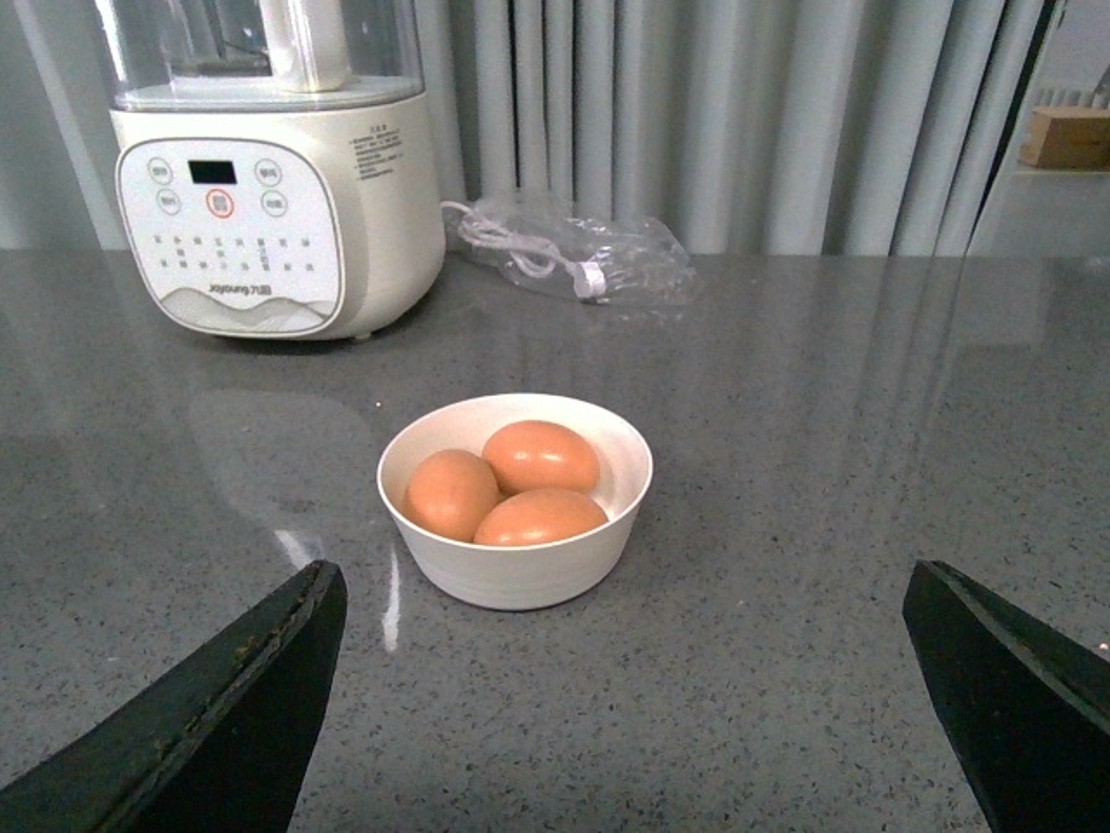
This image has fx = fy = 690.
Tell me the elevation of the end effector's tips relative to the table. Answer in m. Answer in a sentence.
The tool tip's height over the table is 0.144 m.
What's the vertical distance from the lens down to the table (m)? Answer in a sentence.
The camera is 0.215 m above the table.
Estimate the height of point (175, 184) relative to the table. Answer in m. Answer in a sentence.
Point (175, 184) is 0.129 m above the table.
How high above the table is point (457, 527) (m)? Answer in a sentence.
Measured up from the table, point (457, 527) is at 0.031 m.
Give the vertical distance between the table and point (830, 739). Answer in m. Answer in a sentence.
Measured up from the table, point (830, 739) is at 0.000 m.
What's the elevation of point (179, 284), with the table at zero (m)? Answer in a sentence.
Measured up from the table, point (179, 284) is at 0.062 m.
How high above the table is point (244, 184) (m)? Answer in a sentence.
Measured up from the table, point (244, 184) is at 0.129 m.
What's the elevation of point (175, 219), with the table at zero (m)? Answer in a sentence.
Point (175, 219) is 0.107 m above the table.
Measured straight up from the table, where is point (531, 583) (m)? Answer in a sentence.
Measured up from the table, point (531, 583) is at 0.023 m.
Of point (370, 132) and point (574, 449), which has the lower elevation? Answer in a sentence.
Of point (370, 132) and point (574, 449), point (574, 449) is lower.
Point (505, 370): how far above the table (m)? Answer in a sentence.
Measured up from the table, point (505, 370) is at 0.000 m.
